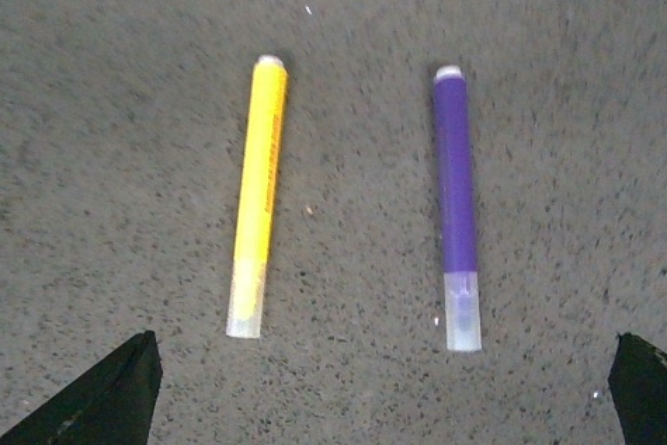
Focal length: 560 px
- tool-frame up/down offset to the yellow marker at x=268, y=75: Up 0.6cm.
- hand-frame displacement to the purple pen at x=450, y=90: Right 4.7cm, up 0.0cm, forward 17.7cm.
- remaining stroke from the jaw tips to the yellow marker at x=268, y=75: 18.0cm.
